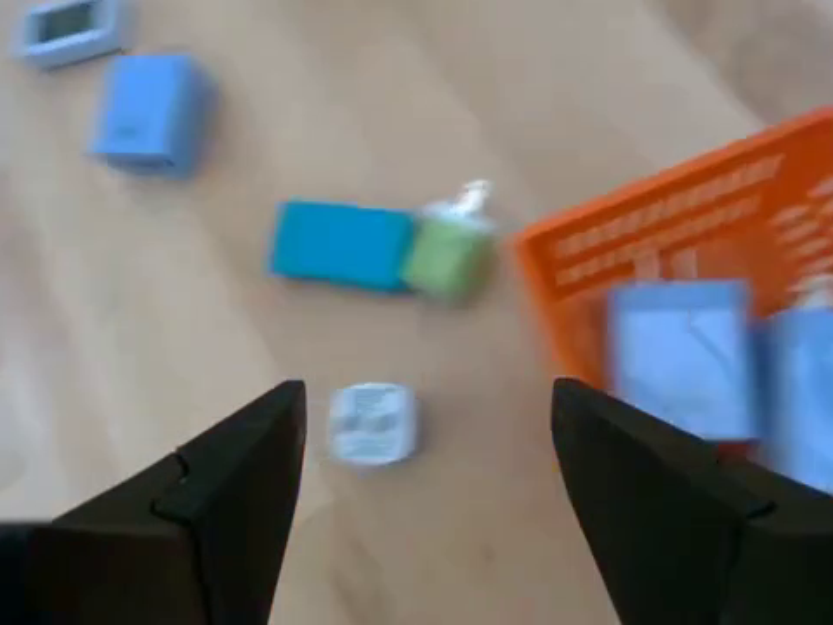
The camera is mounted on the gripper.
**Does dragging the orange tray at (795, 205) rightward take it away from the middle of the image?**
Yes

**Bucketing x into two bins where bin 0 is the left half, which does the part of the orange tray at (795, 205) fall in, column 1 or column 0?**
Column 1

